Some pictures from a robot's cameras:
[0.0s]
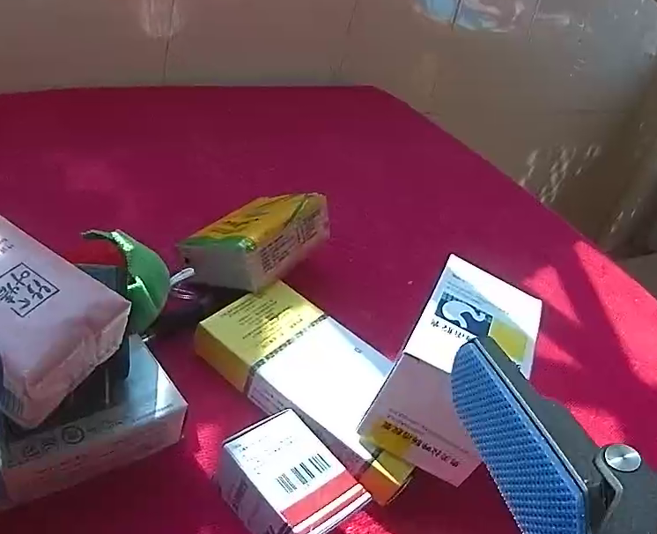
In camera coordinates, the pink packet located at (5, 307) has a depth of 14.2 cm.
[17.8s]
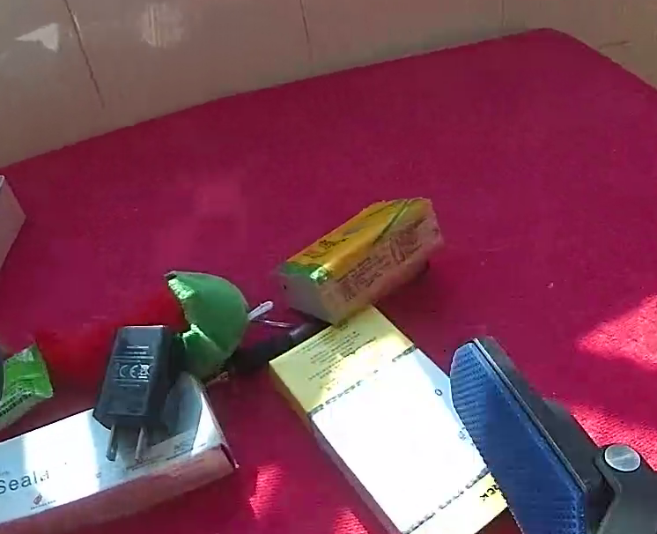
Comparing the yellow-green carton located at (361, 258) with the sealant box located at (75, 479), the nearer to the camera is the sealant box.
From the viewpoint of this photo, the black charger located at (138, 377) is 20.2 cm away.
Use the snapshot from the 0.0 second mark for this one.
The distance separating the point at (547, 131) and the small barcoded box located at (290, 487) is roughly 98.5 cm.
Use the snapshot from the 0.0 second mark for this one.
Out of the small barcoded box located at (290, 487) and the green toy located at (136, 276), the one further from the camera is the green toy.
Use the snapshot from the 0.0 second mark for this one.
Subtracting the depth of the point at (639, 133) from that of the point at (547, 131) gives -38.6 cm.
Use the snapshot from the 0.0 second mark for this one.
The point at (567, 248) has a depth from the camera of 42.3 cm.
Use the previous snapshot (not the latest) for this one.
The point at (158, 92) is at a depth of 46.3 cm.
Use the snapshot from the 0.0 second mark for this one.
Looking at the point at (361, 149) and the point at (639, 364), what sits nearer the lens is the point at (639, 364).
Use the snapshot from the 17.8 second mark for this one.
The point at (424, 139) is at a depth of 37.8 cm.
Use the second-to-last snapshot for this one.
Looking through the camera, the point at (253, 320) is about 25.1 cm away.
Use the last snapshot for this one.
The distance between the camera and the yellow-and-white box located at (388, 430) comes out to 20.5 cm.
